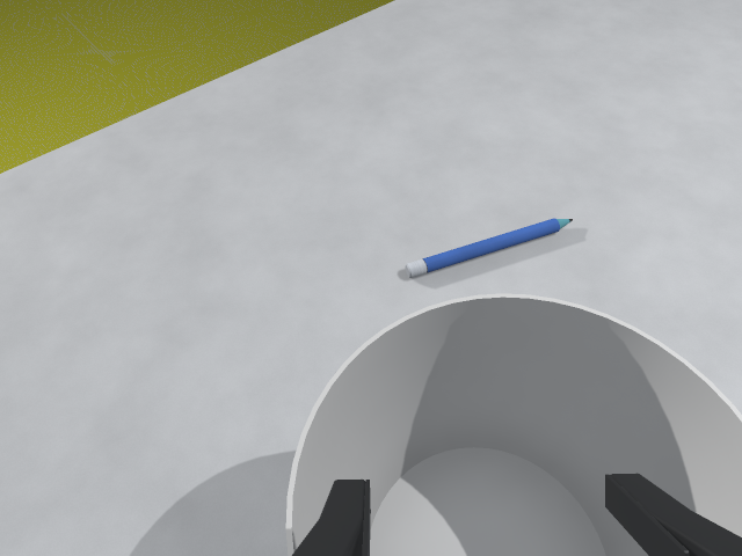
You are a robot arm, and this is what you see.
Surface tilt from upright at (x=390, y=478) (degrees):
16°
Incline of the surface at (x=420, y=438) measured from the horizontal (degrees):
76°
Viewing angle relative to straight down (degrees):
38°
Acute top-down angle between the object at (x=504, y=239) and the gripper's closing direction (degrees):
19°
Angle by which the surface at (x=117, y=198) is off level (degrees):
0°
